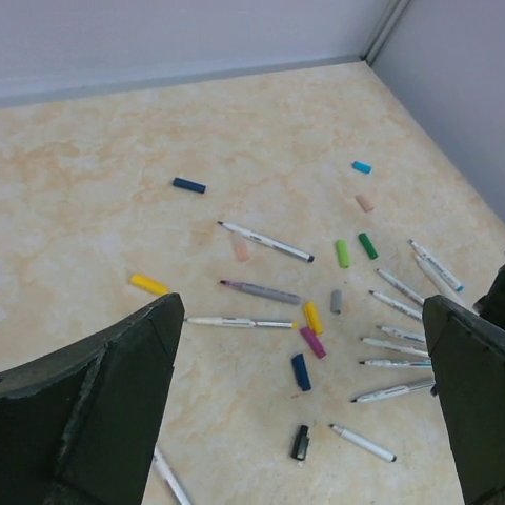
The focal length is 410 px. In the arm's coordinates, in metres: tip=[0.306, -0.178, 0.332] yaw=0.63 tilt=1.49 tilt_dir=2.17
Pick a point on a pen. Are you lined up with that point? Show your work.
Pen: at (250, 236)
Where the gripper would land if lowered straight down: (196, 450)
Error right in the picture ≈ 0.030 m
Error up in the picture ≈ 0.255 m
Picture right, in the arm's axes = (cos(yaw), sin(yaw)) = (cos(0.63), sin(0.63)) = (0.808, 0.589)
Picture up, in the arm's axes = (-sin(yaw), cos(yaw)) = (-0.589, 0.808)
Move = error right × picture right + error up × picture up = 0.030 × (0.808, 0.589) + 0.255 × (-0.589, 0.808) = (-0.126, 0.224) m
Target = tip + move = (0.306, -0.178) + (-0.126, 0.224) = (0.180, 0.046) m
Distance to move = √((-0.126)² + 0.224²) = 0.257 m
Lined up (within 0.02 m)? 0.257 ≥ 0.02, so no
